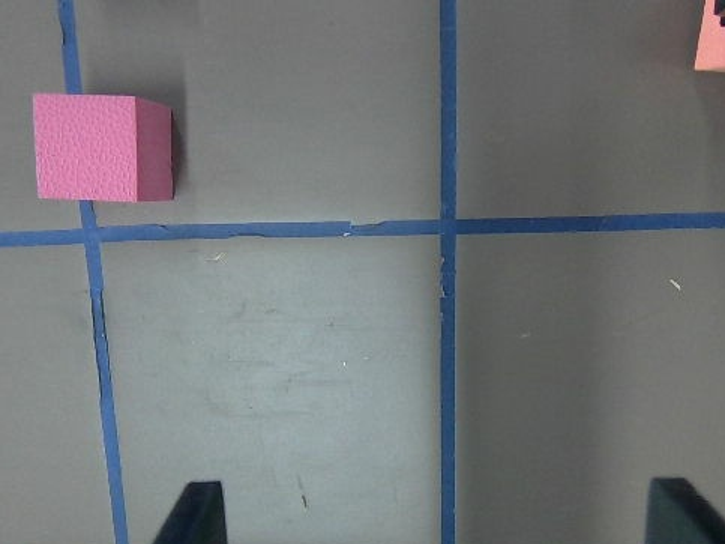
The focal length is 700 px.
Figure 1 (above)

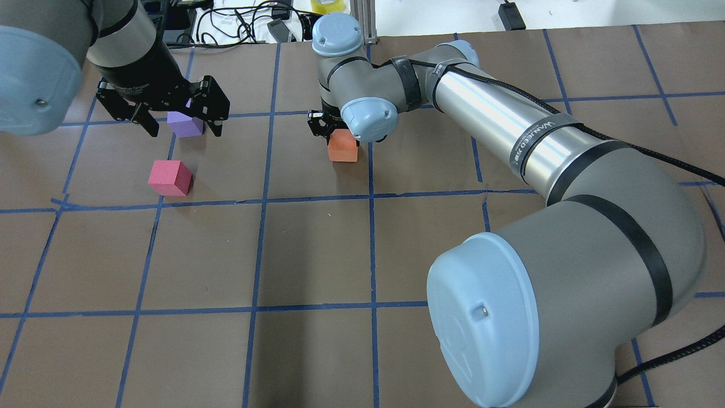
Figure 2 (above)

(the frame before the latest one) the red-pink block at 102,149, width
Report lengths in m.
0.08m.
